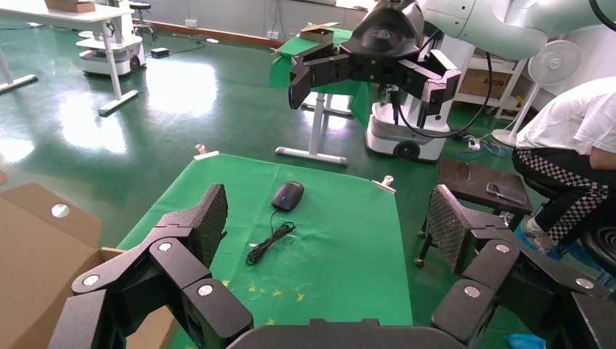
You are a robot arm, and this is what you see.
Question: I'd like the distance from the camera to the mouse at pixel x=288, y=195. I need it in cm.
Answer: Approximately 79.6 centimeters

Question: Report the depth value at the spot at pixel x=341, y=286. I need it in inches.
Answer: Approximately 23.8 inches

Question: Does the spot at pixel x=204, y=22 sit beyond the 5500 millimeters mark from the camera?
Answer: Nope

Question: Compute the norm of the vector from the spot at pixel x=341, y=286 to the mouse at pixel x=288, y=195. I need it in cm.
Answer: Approximately 27.4 centimeters

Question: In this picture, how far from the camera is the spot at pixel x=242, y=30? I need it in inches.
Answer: Approximately 171.8 inches

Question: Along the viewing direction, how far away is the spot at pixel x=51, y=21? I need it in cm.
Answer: Approximately 211.8 centimeters

